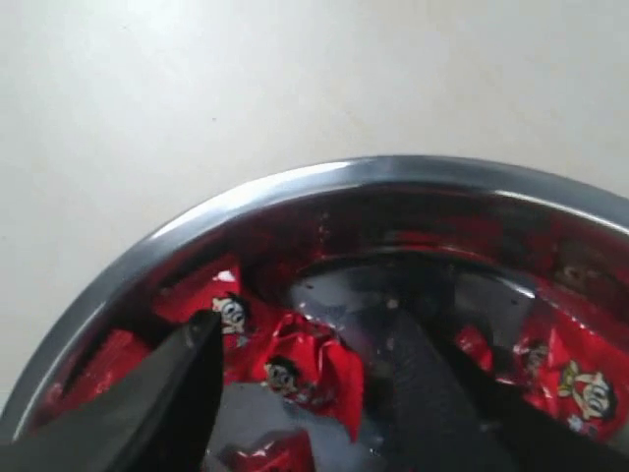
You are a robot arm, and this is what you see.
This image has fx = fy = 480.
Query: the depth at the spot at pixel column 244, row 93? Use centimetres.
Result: 17.0 cm
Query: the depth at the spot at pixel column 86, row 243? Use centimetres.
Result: 17.5 cm
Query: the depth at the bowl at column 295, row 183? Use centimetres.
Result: 11.9 cm
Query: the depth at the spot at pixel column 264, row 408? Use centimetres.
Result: 15.3 cm
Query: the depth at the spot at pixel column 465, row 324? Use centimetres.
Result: 14.3 cm
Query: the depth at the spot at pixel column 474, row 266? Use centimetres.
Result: 14.3 cm
